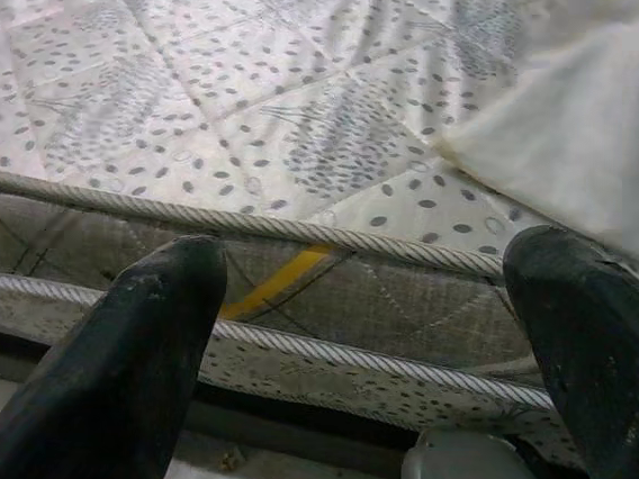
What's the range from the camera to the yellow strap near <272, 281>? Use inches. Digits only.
9.7
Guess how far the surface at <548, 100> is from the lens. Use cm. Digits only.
22.1
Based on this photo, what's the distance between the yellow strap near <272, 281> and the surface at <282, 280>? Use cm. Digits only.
0.6
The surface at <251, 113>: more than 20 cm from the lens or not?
Yep.
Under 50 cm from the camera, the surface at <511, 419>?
Yep.
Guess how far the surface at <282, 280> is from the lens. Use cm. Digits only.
24.4
